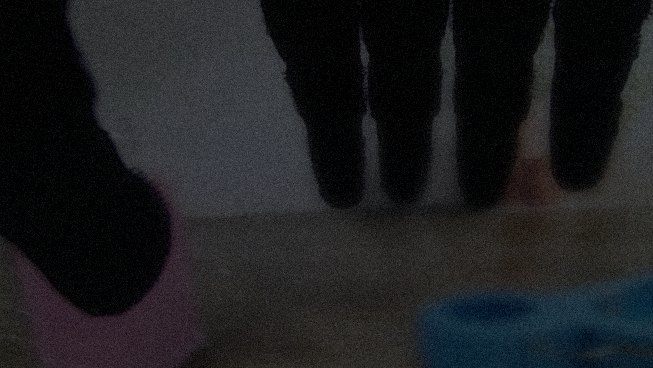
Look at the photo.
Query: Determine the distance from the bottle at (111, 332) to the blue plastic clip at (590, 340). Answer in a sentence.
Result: That's roughly 0.215 m.
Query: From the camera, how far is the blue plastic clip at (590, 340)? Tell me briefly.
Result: Looks like 0.165 m.
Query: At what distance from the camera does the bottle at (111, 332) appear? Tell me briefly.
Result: Close to 0.205 m.
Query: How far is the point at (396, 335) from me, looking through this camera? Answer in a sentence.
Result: The point at (396, 335) sits about 0.238 m away.
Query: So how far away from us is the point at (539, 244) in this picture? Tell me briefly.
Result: 0.370 m from the camera.
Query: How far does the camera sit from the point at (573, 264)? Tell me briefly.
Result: Approximately 0.308 m.
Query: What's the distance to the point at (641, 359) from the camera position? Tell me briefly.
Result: About 0.155 m.
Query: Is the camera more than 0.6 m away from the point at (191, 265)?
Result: no
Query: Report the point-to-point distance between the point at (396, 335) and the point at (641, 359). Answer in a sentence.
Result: I'd say 0.126 m.
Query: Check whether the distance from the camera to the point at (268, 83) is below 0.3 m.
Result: no
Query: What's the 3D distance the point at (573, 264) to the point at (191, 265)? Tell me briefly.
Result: Just about 0.349 m.
